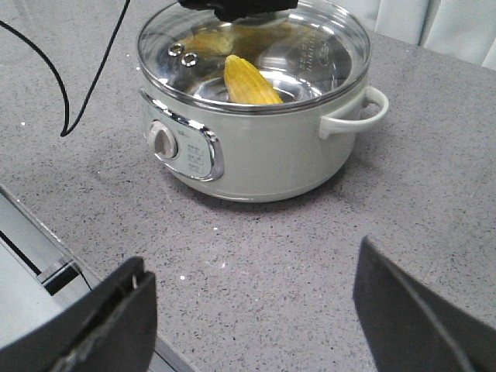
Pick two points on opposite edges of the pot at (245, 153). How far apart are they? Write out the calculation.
Actual span ≈ 23.4 cm
Edges: (142, 105), (386, 98)
Span in pixels = √((386 − 142)² + (105 − 98)²) = 244 px
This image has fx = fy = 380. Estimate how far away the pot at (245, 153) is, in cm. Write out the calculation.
Depth = focal length × actual span / span in pixels = 380 × 23.4 / 244 = 36.4 cm
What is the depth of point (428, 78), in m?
0.61
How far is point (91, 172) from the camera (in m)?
0.46
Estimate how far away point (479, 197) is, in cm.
43.5
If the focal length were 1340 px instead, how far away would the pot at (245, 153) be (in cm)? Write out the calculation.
Depth = focal length × actual span / span in pixels = 1340 × 23.4 / 244 = 128.5 cm
